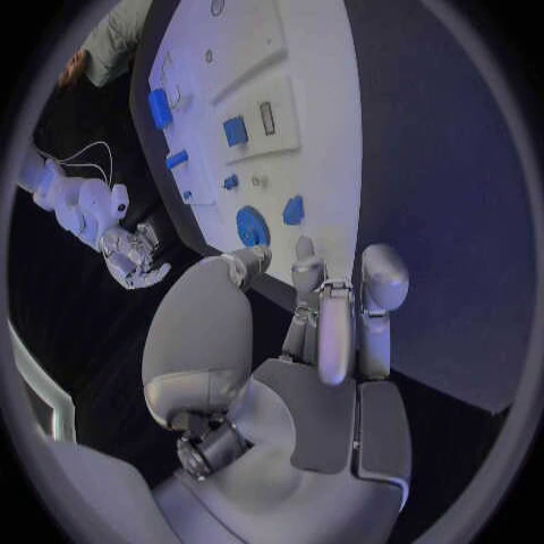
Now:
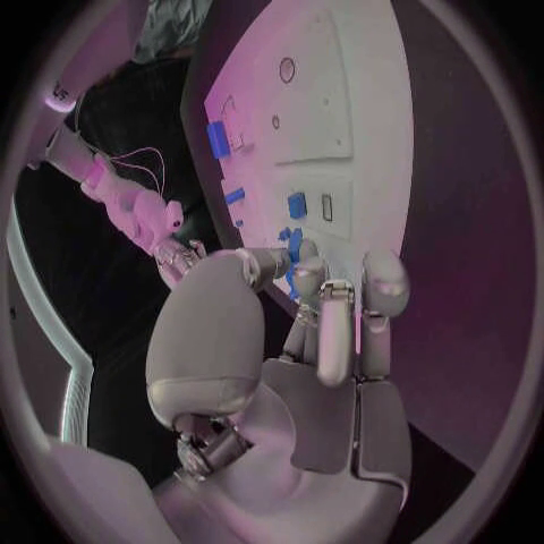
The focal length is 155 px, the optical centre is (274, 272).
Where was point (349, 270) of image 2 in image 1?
[305, 190]
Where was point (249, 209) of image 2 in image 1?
[194, 170]
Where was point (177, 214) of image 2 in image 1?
[122, 198]
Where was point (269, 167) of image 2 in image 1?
[207, 109]
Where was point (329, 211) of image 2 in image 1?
[269, 121]
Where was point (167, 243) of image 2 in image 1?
[113, 232]
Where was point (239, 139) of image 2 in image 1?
[176, 93]
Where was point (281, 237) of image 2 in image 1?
[227, 185]
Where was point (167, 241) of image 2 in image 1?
[113, 230]
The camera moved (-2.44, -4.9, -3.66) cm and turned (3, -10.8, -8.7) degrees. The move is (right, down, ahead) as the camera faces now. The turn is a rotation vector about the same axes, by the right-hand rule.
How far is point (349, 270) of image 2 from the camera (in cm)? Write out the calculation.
Match in image 1: (305, 190)
Lens distortion: too large to triangulate
Depth: about 17.7 cm
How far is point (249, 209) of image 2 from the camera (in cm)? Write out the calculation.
Match in image 1: (194, 170)
Lens distortion: too large to triangulate
Depth: about 30.8 cm
